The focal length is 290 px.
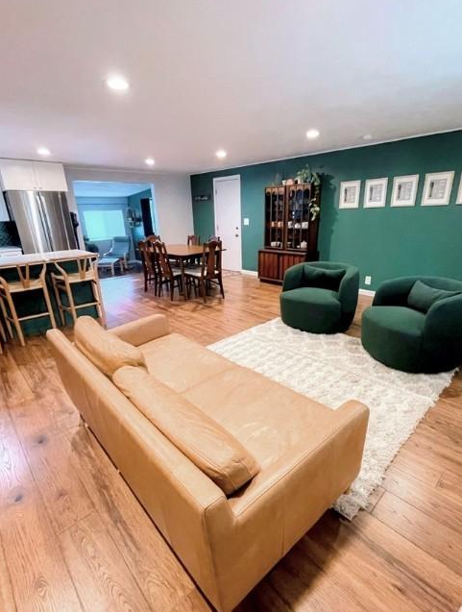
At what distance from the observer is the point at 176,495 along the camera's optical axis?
2.84 feet

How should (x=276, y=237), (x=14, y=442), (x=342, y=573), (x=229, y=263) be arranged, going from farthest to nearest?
(x=229, y=263)
(x=276, y=237)
(x=14, y=442)
(x=342, y=573)

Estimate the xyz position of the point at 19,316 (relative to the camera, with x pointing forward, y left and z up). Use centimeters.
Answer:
(393, 280, -16)

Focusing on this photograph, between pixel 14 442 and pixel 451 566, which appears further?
pixel 14 442

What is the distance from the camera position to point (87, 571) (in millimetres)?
1245

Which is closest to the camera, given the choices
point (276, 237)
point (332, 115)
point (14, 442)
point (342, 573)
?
point (342, 573)

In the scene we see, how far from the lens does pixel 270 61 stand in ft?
7.13

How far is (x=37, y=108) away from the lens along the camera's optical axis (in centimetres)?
296

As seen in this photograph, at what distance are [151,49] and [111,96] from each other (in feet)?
2.99

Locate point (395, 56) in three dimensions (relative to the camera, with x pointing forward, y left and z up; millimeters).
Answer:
(2129, -1120, 1686)

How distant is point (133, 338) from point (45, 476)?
106 cm

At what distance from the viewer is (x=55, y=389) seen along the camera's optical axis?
2.67 meters

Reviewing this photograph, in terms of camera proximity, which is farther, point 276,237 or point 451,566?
point 276,237

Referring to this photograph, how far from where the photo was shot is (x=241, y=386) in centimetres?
179

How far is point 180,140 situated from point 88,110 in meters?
1.55

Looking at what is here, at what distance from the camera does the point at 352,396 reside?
236cm

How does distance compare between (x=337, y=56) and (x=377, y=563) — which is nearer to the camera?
(x=377, y=563)

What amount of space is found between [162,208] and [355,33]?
663 centimetres

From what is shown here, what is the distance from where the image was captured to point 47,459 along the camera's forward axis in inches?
73.9

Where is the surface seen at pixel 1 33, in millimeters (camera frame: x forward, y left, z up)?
(1811, 1308, 1542)

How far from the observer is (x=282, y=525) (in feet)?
3.40

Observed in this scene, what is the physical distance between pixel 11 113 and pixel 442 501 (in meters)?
4.71

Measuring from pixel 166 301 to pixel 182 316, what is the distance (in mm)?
1012
